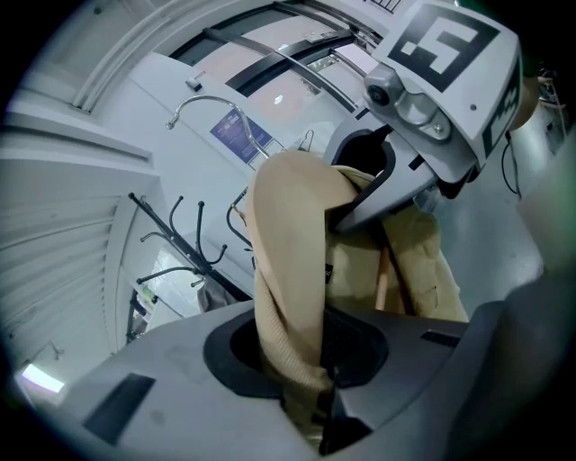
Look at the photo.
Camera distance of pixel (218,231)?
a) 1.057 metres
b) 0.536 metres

a)

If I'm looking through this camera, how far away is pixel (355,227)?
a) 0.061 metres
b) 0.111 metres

b)

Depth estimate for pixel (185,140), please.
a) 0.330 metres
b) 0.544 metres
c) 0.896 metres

c)

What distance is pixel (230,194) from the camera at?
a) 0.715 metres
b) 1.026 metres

b)

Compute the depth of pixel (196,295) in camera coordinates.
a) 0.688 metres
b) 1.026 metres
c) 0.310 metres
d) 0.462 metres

a)

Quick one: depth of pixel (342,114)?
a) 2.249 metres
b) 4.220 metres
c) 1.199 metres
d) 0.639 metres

c)

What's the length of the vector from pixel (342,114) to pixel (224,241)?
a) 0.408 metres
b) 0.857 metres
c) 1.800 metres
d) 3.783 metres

c)

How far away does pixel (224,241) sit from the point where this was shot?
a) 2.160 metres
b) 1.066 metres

b)

